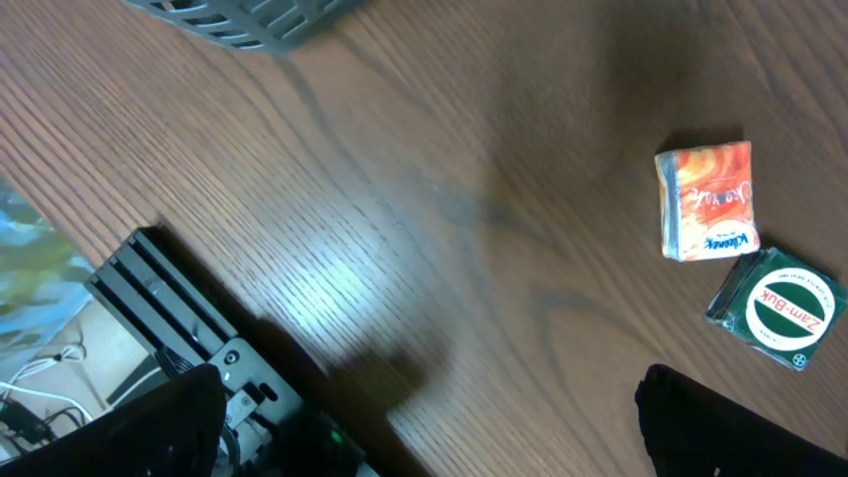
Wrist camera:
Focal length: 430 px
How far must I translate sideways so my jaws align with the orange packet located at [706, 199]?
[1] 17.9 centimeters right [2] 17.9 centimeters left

[1] 17.9 centimeters right

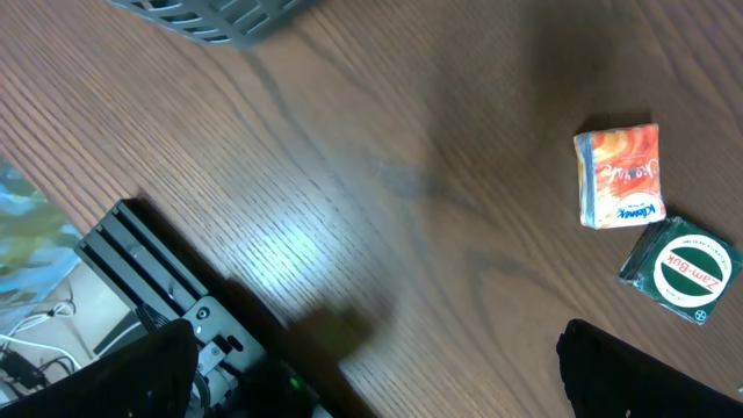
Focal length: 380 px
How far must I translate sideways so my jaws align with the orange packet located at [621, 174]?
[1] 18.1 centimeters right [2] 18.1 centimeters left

[1] 18.1 centimeters right

